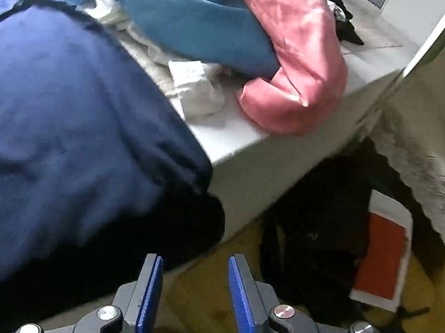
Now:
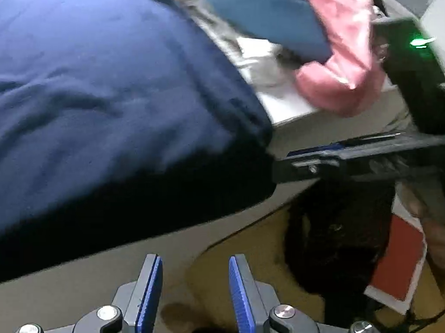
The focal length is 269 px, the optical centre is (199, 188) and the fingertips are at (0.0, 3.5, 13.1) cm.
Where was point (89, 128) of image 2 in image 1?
[8, 197]
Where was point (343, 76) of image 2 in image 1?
[293, 91]
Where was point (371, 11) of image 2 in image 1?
[324, 9]
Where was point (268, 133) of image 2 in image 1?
[205, 175]
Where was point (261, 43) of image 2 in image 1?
[192, 66]
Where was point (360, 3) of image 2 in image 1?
[310, 1]
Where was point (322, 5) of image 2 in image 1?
[265, 10]
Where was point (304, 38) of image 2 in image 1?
[246, 51]
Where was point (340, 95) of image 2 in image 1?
[291, 114]
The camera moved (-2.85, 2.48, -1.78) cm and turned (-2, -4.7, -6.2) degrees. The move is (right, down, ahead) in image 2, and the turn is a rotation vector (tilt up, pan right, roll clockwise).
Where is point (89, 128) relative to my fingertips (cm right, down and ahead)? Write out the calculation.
Match in image 1: (8, 197)
Lens distortion: too large to triangulate
Estimated depth ≈ 14.3 cm
Right of the camera ≈ -6.3 cm
Down from the camera ≈ -3.5 cm
Offset = (right, down, depth) - fingertips = (-6.3, -3.5, 14.3) - (0.0, 3.5, 13.1) = (-6.3, -7.0, 1.2) cm
Between the fingers? no
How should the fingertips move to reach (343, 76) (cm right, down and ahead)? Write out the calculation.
Match in image 1: (293, 91)
Lens distortion: too large to triangulate
Estimated depth ≈ 17.2 cm
Right of the camera ≈ 11.1 cm
Down from the camera ≈ -8.7 cm
Offset = (right, down, depth) - fingertips = (11.1, -8.7, 17.2) - (0.0, 3.5, 13.1) = (11.1, -12.2, 4.1) cm
Between the fingers? no
